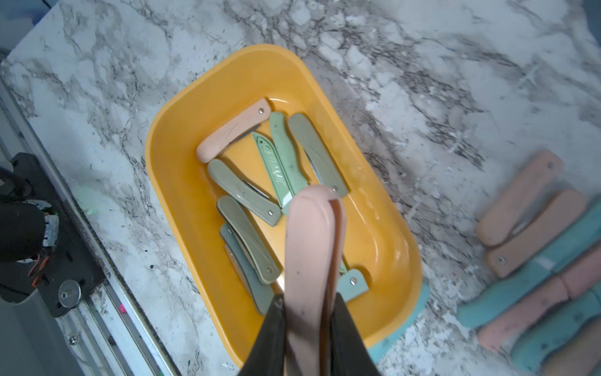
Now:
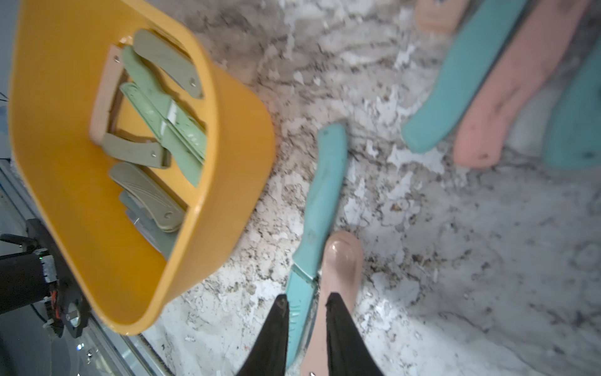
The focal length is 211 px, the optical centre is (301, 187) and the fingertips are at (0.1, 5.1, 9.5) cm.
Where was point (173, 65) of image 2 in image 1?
[320, 162]
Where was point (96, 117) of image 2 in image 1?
[214, 139]
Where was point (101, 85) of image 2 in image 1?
[234, 119]
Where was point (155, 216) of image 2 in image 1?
[259, 267]
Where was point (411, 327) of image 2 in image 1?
out of view
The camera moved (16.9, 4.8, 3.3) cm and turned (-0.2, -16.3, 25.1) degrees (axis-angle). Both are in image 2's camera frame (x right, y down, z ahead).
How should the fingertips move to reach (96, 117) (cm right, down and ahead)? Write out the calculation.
Match in image 1: (214, 139)
Lens distortion: small
Without the rotation = (214, 139) rotated by (0.2, 16.3, -25.1) degrees = (266, 168)
Parallax in x = 266 - 96 = 170 px
Pixels from centre = 266 - 301 = -35 px
Depth = (focal length * move right - pixels from centre * move ahead) / parallax = (211 * 16.9 - (-35) * 3.3) / 170 = (3565.9 - (-115.5)) / 170 = 3681.4 / 170 = 21.7 cm
Right of the camera: about -21.1 cm
Down from the camera: about -6.7 cm
Offset = (right, down, depth) - fingertips = (-21.1, -6.7, 21.7) - (0.1, 5.1, 9.5) = (-21.2, -11.8, 12.2) cm
Between the fingers? no
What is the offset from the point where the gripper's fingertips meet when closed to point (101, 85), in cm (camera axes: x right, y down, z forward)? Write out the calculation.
Match in image 1: (234, 119)
Lens distortion: small
Without the rotation = (234, 119) rotated by (0.2, 16.3, -25.1) degrees = (273, 143)
Parallax in x = 273 - 101 = 172 px
Pixels from centre = 273 - 301 = -28 px
Depth = (focal length * move right - pixels from centre * move ahead) / parallax = (211 * 16.9 - (-28) * 3.3) / 172 = (3565.9 - (-92.4)) / 172 = 3658.3 / 172 = 21.3 cm
Right of the camera: about -20.2 cm
Down from the camera: about -9.6 cm
Offset = (right, down, depth) - fingertips = (-20.2, -9.6, 21.3) - (0.1, 5.1, 9.5) = (-20.3, -14.7, 11.8) cm
Between the fingers? no
